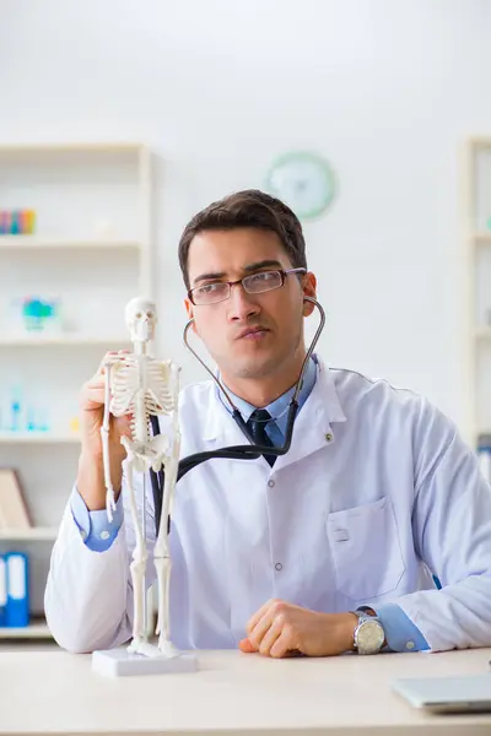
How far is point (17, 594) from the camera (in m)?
4.137
